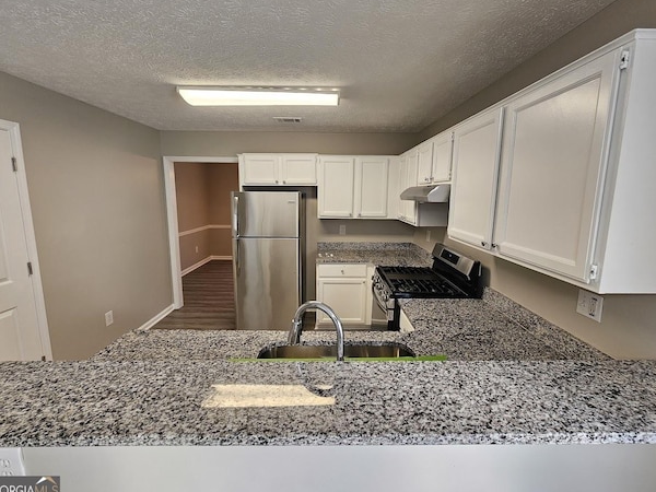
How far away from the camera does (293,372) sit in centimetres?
82

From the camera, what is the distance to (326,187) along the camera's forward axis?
11.1 ft

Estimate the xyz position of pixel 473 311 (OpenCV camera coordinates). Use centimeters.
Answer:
(97, 43, 184)

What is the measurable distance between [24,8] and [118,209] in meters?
2.12

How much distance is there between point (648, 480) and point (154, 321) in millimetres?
4288

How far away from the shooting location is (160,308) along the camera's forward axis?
3.82 metres

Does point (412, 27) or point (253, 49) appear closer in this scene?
point (412, 27)

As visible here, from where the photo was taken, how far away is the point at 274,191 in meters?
3.29

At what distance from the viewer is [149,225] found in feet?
11.6

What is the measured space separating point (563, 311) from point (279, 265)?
101 inches

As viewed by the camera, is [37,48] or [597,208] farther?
[37,48]

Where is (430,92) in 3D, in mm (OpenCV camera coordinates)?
(804, -1208, 2145)

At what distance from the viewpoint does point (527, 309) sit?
5.35 feet

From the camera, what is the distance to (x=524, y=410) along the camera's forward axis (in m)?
0.68

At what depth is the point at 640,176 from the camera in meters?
0.79

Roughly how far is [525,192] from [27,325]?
10.8 feet

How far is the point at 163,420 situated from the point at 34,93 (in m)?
2.81

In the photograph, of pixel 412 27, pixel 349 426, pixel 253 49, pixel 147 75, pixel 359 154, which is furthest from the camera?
pixel 359 154

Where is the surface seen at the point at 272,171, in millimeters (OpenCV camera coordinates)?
(-674, -921, 3400)

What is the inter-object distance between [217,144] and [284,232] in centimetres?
155

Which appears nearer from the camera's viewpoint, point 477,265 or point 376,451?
point 376,451

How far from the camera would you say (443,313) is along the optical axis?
1793 mm

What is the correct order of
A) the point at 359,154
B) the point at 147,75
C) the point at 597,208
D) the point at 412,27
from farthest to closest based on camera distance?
the point at 359,154, the point at 147,75, the point at 412,27, the point at 597,208
